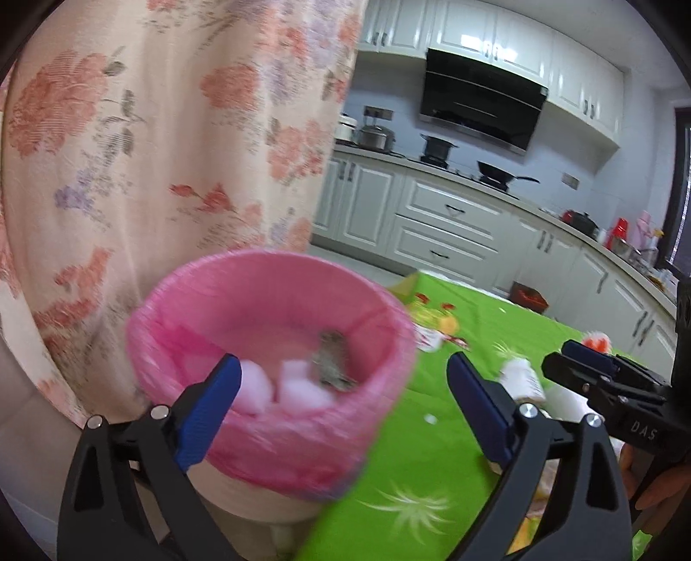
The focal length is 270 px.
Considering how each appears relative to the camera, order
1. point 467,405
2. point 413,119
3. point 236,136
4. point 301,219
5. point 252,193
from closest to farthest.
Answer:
point 467,405 → point 236,136 → point 252,193 → point 301,219 → point 413,119

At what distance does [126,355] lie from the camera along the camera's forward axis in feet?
0.78

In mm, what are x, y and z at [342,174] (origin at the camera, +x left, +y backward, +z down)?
(10, -1728, -760)

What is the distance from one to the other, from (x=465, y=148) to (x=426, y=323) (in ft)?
6.57

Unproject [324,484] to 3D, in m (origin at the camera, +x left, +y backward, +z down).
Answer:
(0.014, -0.155, 0.147)

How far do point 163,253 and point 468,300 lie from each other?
0.51 metres

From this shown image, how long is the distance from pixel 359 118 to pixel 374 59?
1.885 feet

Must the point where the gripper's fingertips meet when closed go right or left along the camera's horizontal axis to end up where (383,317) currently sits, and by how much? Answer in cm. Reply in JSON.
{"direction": "right", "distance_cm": 3.9}

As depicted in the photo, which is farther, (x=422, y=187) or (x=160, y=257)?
(x=422, y=187)

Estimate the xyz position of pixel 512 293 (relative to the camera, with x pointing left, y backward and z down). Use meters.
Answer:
(-1.105, -1.499, 0.061)

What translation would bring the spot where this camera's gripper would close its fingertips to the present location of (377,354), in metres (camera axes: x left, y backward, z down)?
(-0.034, -0.132, 0.036)

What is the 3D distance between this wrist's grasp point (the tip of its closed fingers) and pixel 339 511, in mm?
139

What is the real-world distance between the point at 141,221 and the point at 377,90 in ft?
7.60

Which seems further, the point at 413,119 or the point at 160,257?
the point at 413,119

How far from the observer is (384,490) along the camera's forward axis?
0.549ft

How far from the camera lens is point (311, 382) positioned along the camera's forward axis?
29.6 cm

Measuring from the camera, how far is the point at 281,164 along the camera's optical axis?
1.468 ft

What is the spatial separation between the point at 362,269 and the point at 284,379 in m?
1.61

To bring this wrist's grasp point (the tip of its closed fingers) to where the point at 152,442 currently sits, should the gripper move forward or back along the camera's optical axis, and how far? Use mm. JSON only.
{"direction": "back", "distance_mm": 80}

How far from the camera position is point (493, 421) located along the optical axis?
6.9 cm

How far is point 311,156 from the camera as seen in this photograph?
0.53 metres

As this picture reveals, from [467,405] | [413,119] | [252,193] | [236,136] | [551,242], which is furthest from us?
[413,119]

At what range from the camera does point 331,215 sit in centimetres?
189.3

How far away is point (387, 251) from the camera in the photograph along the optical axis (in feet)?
6.05

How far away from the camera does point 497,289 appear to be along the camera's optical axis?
1.63 meters

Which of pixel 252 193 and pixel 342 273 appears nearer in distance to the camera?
pixel 342 273

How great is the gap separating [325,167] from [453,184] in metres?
1.21
